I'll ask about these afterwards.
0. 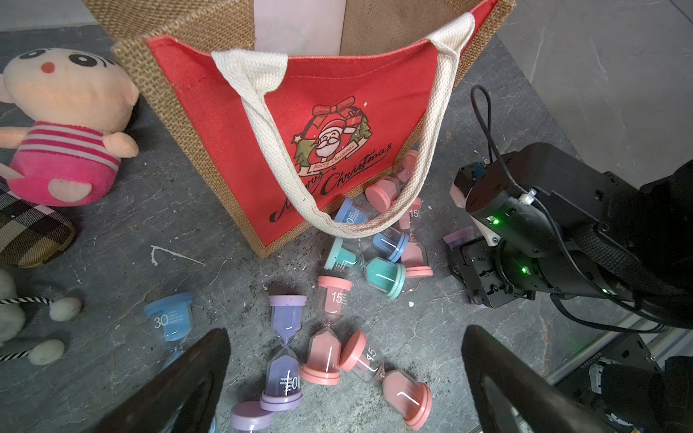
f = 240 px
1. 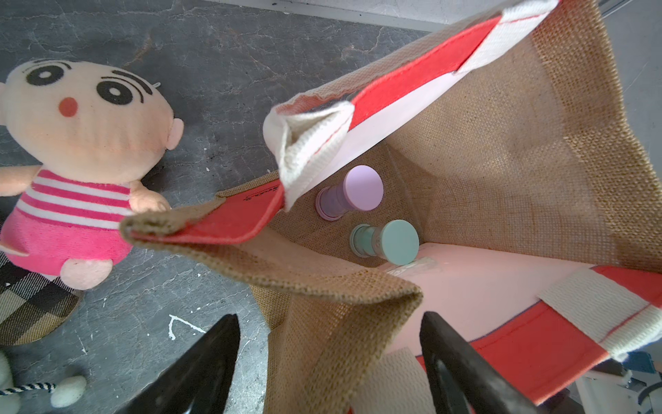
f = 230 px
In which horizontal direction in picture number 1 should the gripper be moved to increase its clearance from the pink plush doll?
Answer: right
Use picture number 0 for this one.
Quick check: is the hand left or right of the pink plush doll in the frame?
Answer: right
